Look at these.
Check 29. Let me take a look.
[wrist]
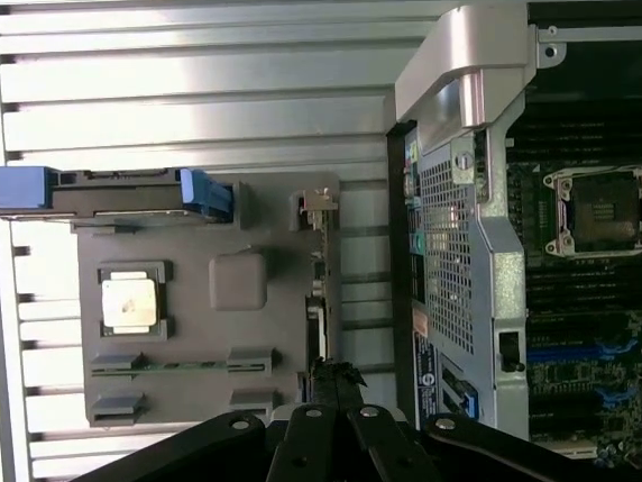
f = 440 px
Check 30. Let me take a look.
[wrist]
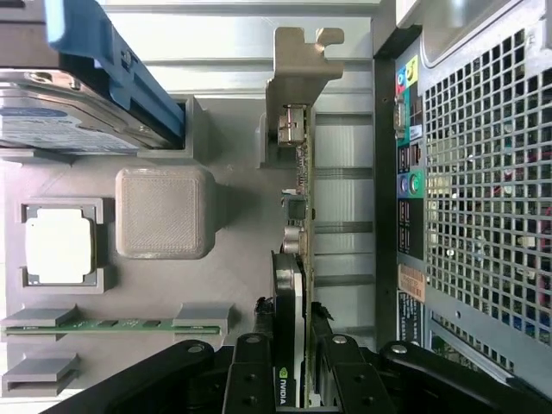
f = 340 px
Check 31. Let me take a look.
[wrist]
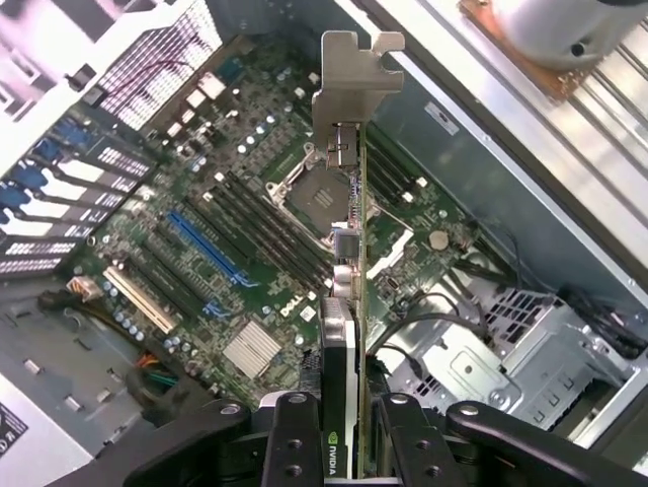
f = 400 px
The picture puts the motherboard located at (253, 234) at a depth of 15.8 inches.
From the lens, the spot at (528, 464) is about 3.3 inches away.
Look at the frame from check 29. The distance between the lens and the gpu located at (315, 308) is 11.9 inches.
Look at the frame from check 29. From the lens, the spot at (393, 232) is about 14.4 inches away.
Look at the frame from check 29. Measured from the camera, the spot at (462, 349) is 10.1 inches away.
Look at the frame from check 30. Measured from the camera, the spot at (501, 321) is 5.3 inches away.
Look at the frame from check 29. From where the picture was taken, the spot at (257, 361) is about 13.8 inches away.
